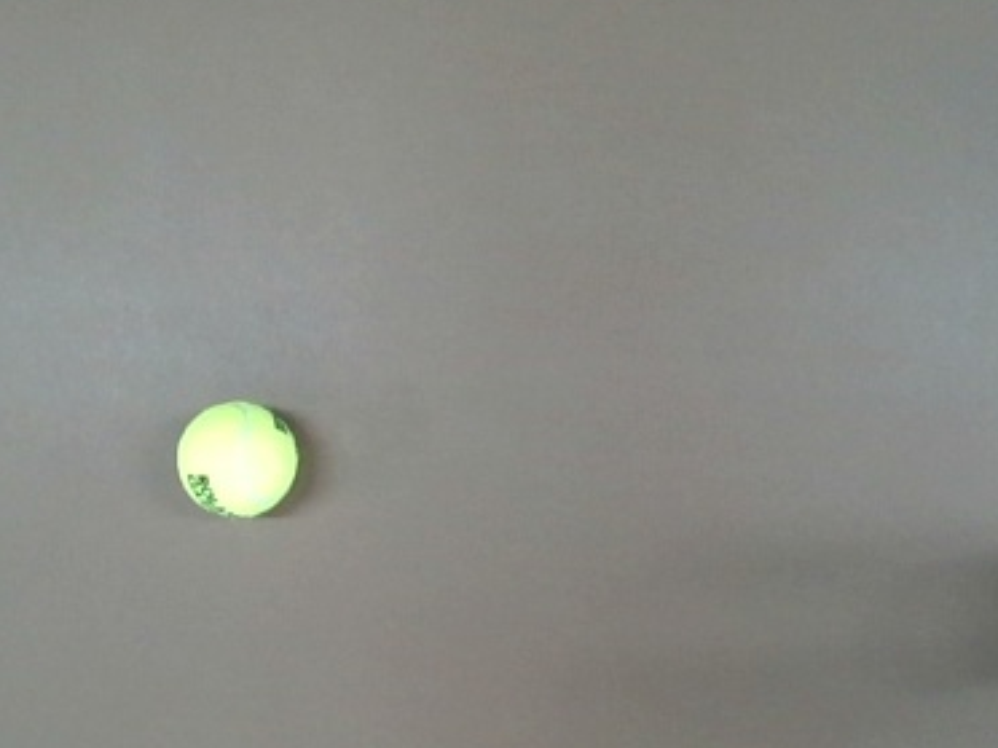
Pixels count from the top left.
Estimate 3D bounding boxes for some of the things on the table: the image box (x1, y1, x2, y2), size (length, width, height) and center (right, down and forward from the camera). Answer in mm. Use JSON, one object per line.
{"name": "yellow tennis ball", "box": [177, 402, 298, 517], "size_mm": [62, 62, 57], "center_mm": [-149, 48, 610]}

